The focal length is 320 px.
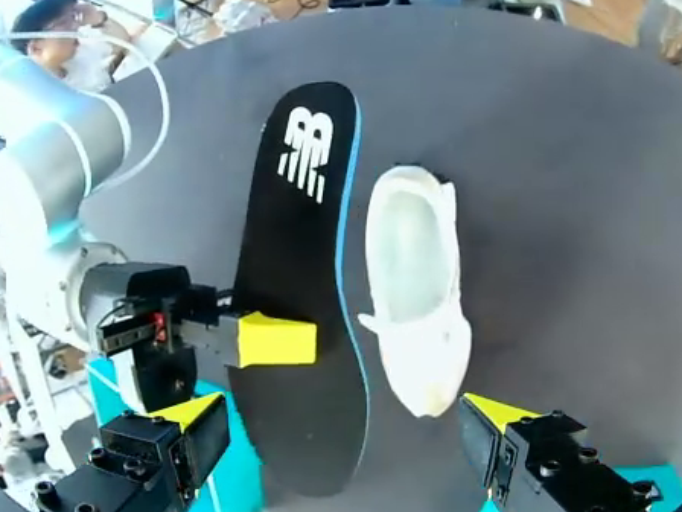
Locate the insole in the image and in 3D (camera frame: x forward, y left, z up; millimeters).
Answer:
(293, 255), at (168, 25, 0)

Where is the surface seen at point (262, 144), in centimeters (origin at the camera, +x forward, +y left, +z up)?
(17.8, 4.6, 6.6)

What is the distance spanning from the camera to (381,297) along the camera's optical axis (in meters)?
0.301

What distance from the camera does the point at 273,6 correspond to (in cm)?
126.9

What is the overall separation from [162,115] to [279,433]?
2.027 ft

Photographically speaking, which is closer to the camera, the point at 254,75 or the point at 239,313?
the point at 239,313

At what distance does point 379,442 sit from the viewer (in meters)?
0.418

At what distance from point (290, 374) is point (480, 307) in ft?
0.908

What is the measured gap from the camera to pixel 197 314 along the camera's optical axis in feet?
0.589

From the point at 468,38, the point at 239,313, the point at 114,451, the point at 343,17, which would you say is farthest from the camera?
the point at 343,17

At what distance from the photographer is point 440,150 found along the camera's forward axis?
1.212 ft

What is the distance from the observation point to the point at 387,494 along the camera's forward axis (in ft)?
1.374

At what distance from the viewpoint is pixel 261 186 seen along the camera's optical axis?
17.5 centimetres

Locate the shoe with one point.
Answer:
[417,285]

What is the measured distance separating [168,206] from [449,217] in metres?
0.486

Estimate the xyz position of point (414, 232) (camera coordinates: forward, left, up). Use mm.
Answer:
(354, -82, 27)

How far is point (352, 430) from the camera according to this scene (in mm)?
161

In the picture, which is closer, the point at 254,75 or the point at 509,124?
the point at 509,124

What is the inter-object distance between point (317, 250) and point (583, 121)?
0.390 meters
